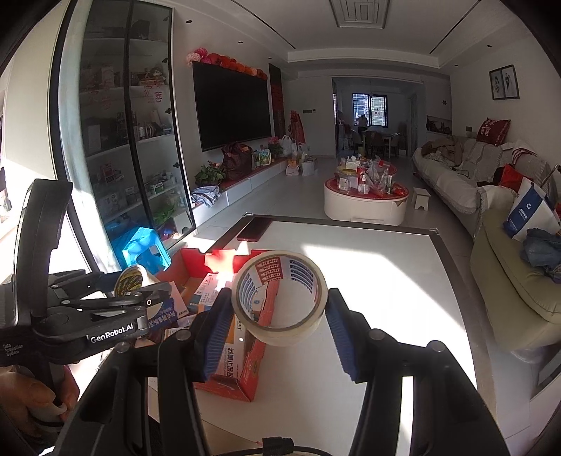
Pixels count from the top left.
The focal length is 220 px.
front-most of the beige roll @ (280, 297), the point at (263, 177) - The beige roll @ (280, 297)
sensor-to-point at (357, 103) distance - 15 feet
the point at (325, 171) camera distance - 12 feet
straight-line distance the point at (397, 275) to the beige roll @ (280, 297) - 1 foot
